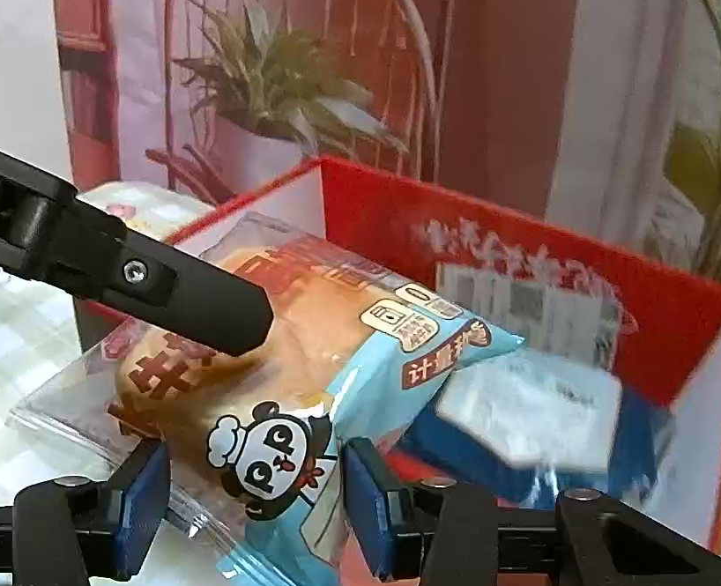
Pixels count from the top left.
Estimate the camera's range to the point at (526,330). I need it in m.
0.431m, roughly.

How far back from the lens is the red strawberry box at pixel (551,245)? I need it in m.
0.401m, roughly.

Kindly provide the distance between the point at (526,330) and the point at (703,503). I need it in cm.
The distance is about 20.9cm.

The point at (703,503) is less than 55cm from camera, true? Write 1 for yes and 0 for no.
1

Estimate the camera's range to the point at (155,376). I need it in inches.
I'd say 6.0in.

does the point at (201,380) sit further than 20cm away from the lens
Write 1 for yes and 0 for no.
0

